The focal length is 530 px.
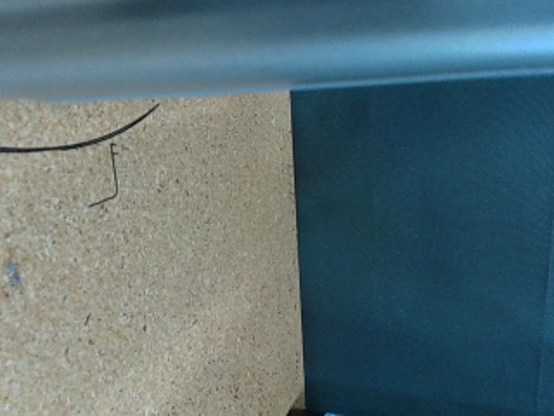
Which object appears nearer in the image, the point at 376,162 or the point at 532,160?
the point at 532,160

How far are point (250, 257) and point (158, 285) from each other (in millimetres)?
111

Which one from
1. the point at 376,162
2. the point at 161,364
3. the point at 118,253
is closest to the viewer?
the point at 118,253

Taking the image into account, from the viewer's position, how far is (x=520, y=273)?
0.394 m

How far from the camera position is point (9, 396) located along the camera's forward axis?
177mm

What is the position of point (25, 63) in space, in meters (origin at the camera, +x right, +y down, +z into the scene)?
(-0.031, -0.017, 0.064)

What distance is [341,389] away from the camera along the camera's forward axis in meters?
0.481

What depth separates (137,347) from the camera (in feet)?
0.799

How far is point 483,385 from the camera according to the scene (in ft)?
1.419

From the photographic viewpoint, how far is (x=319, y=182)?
439 millimetres

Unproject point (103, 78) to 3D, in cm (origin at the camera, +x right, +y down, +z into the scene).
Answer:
(-2.1, -1.5, 6.3)

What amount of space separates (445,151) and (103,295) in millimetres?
273

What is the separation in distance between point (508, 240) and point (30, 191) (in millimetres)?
328

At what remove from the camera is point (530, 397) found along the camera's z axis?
0.423 meters

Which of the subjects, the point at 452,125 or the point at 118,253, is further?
the point at 452,125

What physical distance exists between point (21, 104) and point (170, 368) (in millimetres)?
151

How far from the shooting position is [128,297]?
236 millimetres

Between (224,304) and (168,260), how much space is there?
72 millimetres

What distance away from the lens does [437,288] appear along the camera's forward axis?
0.422 m

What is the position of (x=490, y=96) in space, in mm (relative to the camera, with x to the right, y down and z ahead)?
(145, -77, 377)

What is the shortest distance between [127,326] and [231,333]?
111 mm

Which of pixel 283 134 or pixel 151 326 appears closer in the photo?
pixel 151 326

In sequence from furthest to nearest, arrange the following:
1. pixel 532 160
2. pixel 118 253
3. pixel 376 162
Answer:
pixel 376 162 > pixel 532 160 > pixel 118 253
